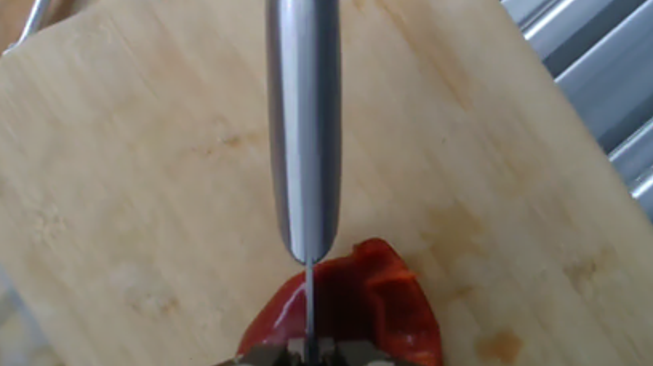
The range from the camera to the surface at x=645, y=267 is 285 mm.
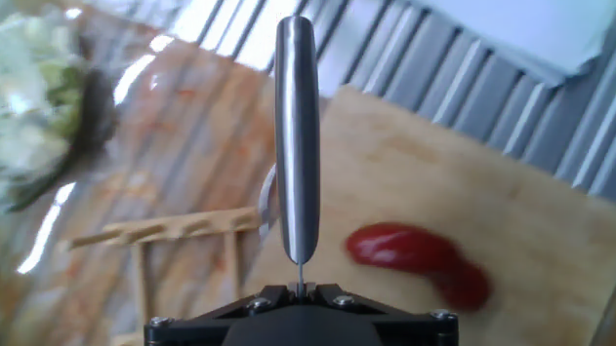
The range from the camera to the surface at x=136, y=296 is 404 mm.
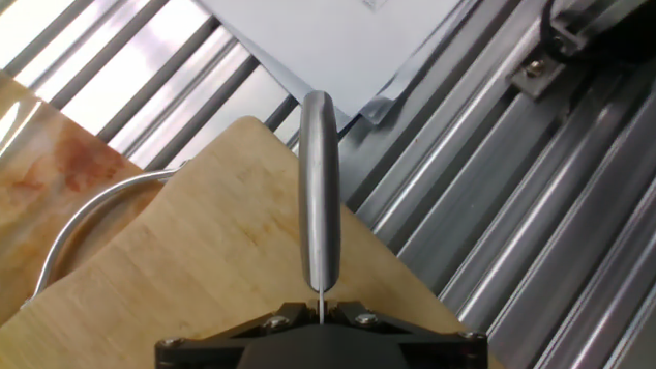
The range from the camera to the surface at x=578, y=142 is 336 mm.
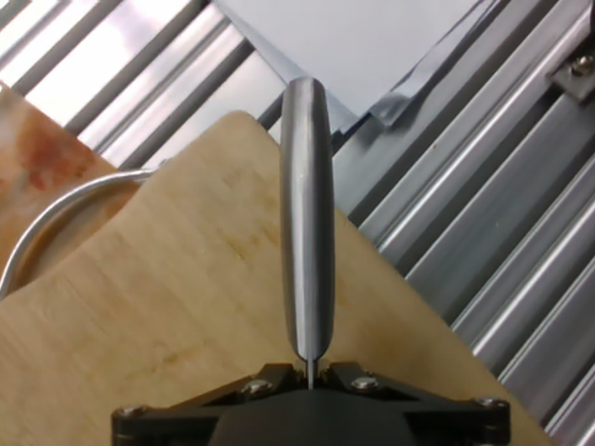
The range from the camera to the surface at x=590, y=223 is 326 mm.
